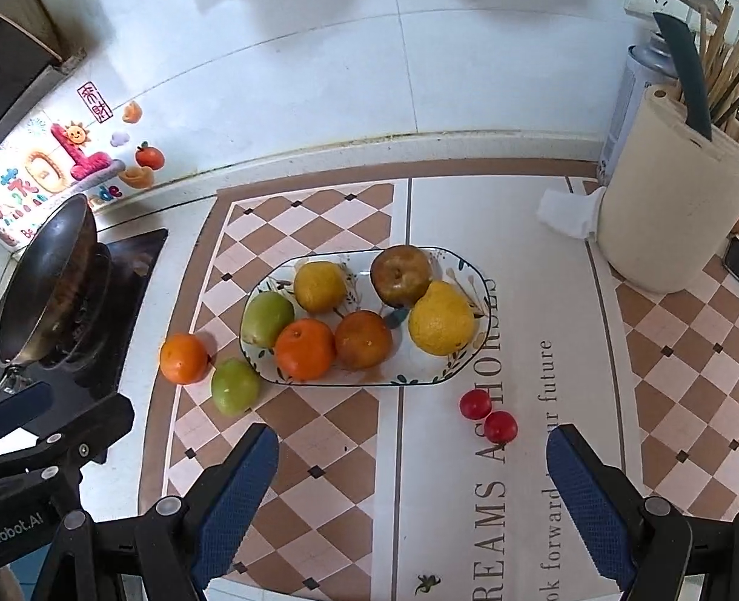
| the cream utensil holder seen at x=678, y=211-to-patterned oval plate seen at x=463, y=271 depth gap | 13.9cm |
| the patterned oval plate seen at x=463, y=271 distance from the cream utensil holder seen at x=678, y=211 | 23.8cm |
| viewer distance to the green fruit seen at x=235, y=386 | 36.5cm |
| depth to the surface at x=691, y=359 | 30.1cm |
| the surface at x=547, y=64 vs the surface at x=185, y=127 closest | the surface at x=547, y=64 |
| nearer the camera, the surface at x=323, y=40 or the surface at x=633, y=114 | the surface at x=633, y=114 |
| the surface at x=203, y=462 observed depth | 37.7cm |
